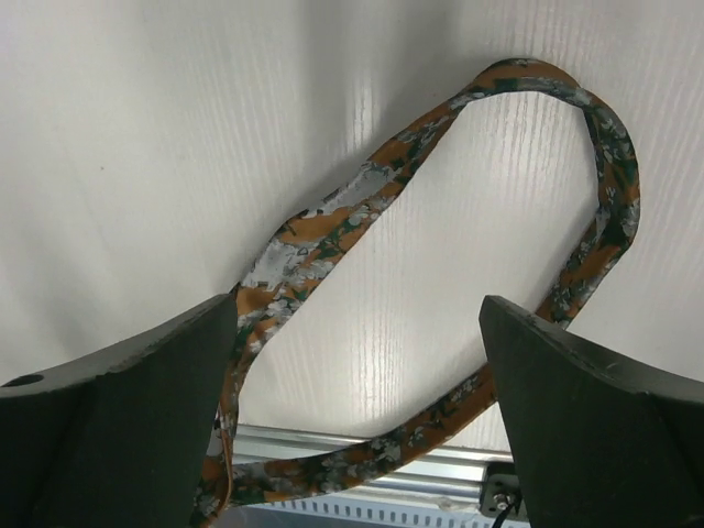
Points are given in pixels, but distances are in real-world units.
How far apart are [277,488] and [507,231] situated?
0.287 metres

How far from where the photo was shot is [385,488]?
413 millimetres

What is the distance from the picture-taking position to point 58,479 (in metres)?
0.063

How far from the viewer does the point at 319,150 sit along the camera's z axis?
25.5 cm

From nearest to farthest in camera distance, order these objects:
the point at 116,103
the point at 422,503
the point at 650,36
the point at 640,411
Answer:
the point at 640,411, the point at 650,36, the point at 116,103, the point at 422,503

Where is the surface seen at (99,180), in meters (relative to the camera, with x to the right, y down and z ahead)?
(-0.179, -0.066, 0.284)

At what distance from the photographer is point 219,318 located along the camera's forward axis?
125 millimetres

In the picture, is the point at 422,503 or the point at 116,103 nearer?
the point at 116,103

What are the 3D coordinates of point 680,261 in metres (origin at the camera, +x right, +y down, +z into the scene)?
(0.200, -0.010, 0.261)

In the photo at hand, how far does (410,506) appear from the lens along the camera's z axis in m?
0.422

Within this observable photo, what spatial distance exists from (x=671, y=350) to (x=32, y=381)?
35.6 cm

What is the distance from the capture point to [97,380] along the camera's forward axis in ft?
0.232

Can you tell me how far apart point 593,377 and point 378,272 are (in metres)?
0.219

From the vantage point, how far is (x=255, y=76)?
23.8cm

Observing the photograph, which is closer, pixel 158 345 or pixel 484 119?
pixel 158 345

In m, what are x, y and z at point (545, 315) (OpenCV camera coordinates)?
(0.124, 0.026, 0.283)

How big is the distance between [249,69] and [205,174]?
7.3 cm

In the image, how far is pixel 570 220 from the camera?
0.844ft

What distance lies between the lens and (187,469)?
0.353ft

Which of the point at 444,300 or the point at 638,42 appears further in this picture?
the point at 444,300

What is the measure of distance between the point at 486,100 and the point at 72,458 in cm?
23.6

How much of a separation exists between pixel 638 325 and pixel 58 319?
0.456 meters

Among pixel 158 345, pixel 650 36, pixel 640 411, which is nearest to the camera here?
pixel 640 411
